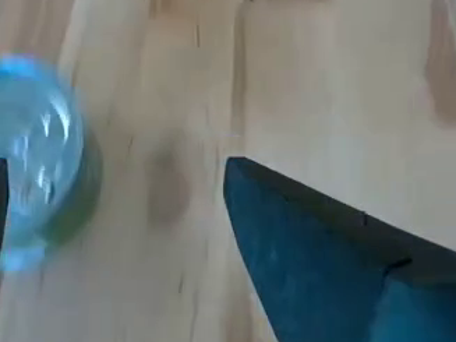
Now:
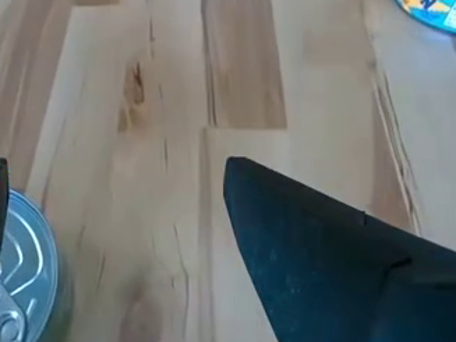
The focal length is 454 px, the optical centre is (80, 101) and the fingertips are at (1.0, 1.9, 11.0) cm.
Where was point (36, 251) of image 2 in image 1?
[63, 125]
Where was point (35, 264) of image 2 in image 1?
[61, 135]
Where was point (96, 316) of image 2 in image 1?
[125, 183]
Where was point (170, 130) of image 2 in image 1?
[204, 10]
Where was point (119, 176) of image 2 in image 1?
[150, 56]
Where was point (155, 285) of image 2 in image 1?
[185, 154]
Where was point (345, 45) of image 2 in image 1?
out of view
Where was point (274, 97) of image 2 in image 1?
out of view
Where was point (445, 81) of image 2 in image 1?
out of view
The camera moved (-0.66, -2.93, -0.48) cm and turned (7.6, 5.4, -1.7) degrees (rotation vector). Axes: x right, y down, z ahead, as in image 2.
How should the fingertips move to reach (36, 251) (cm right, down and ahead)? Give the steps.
In image 1: (63, 125)
Lens distortion: small
With the camera's turn undone = (63, 125) rotated by (-7.6, -5.4, 1.7) degrees = (18, 185)
Parallax in y = 185 - 251 = -66 px
Pixels from centre = 185 - 101 = 84 px
Depth = (focal length * move down - pixels from centre * move ahead) / parallax = (454 * (-2.93) - 84 * (-0.48)) / (-66) = (-1330.22 - (-40.32)) / (-66) = -1289.9 / (-66) = 19.5 cm
Right of the camera = (x - centre x) * depth / focal length = (36 - 80) * 19.5 / 454 = -1.9 cm
Down from the camera = (y - centre y) * depth / focal length = (251 - 101) * 19.5 / 454 = 6.4 cm
From the fingertips = (right, down, depth) - fingertips = (-1.9, 6.4, 19.5) - (1.0, 1.9, 11.0) = (-2.9, 4.5, 8.5) cm
Between the fingers? no
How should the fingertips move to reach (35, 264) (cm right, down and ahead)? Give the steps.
In image 1: (61, 135)
Lens distortion: small
With the camera's turn undone = (61, 135) rotated by (-7.6, -5.4, 1.7) degrees = (15, 196)
Parallax in y = 196 - 264 = -68 px
Pixels from centre = 196 - 101 = 95 px
Depth = (focal length * move down - pixels from centre * move ahead) / parallax = (454 * (-2.93) - 95 * (-0.48)) / (-68) = (-1330.22 - (-45.6)) / (-68) = -1284.62 / (-68) = 18.9 cm
Right of the camera = (x - centre x) * depth / focal length = (35 - 80) * 18.9 / 454 = -1.9 cm
Down from the camera = (y - centre y) * depth / focal length = (264 - 101) * 18.9 / 454 = 6.8 cm
From the fingertips = (right, down, depth) - fingertips = (-1.9, 6.8, 18.9) - (1.0, 1.9, 11.0) = (-2.9, 4.9, 7.9) cm
Between the fingers? no
